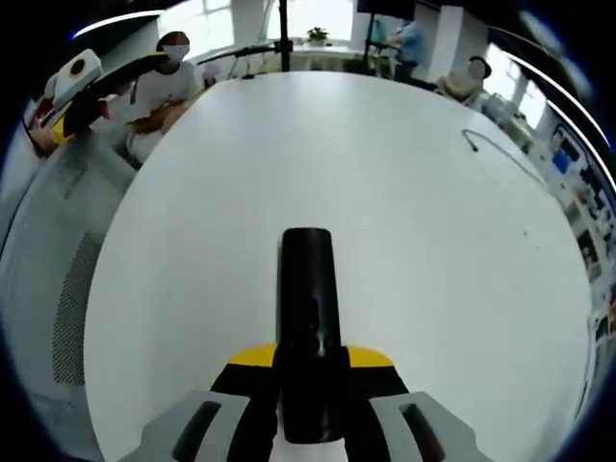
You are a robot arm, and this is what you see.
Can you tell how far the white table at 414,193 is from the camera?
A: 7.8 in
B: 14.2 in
A
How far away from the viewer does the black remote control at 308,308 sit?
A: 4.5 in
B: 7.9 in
A
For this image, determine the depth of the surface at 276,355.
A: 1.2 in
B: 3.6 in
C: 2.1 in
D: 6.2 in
B
